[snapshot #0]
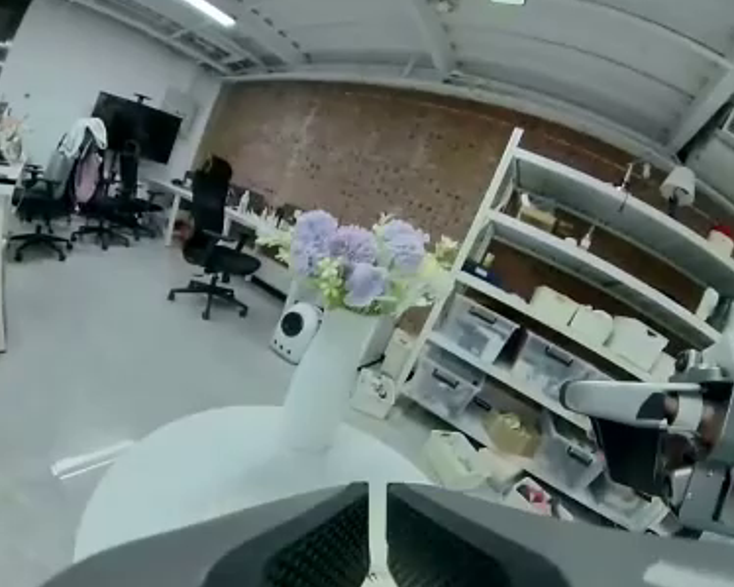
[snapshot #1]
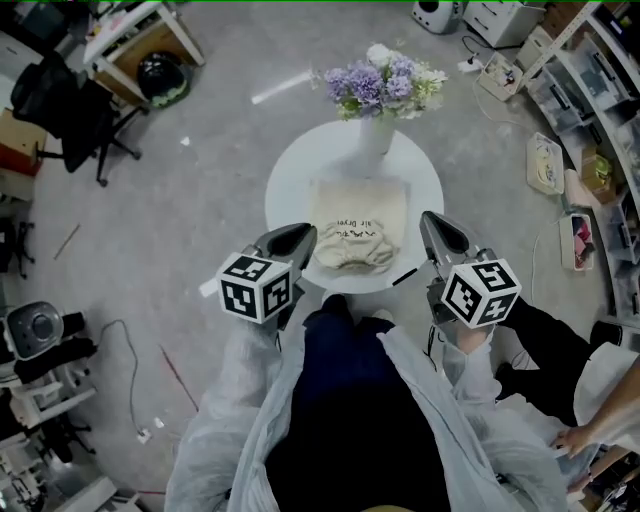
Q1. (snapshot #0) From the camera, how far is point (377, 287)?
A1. 0.31 meters

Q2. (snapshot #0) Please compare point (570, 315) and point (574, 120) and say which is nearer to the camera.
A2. Point (570, 315)

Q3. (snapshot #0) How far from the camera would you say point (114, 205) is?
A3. 2.80 meters

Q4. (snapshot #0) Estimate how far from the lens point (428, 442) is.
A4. 1.63 meters

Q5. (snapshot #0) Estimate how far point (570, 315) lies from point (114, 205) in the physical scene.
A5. 4.37 meters

